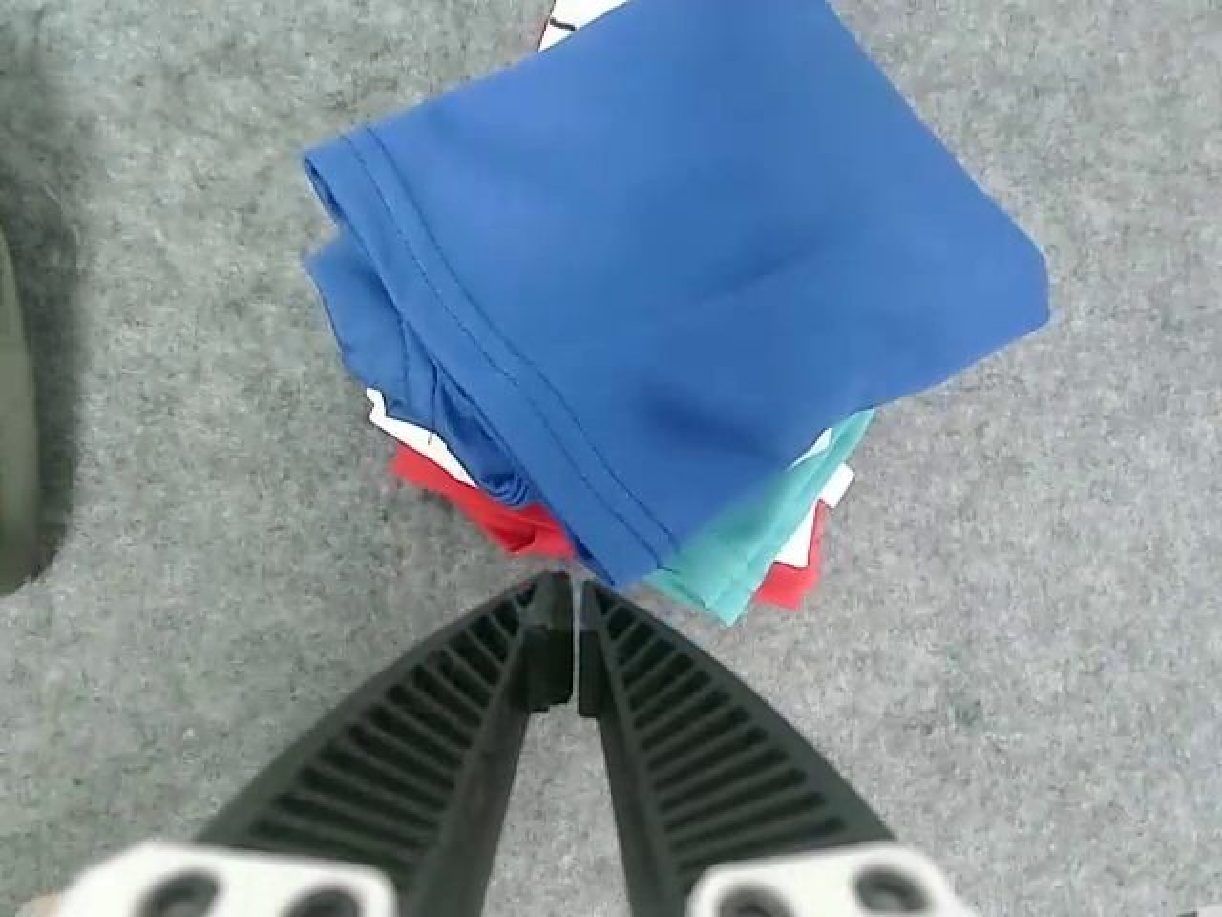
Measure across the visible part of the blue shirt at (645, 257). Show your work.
True size ≈ 17.0 cm
Opposite edges: (397, 415), (899, 96)
Size in pixels = √((899 - 397)² + (415 - 96)²) = 595 px
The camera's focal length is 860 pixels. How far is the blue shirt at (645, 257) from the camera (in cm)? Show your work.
Distance = focal length × true size / size in pixels = 860 × 17.0 / 595 = 24.6 cm
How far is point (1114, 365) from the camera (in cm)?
36.6
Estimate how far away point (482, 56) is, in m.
0.295
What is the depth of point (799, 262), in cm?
23.7
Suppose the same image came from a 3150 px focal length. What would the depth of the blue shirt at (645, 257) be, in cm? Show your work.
Distance = focal length × true size / size in pixels = 3150 × 17.0 / 595 = 90.0 cm
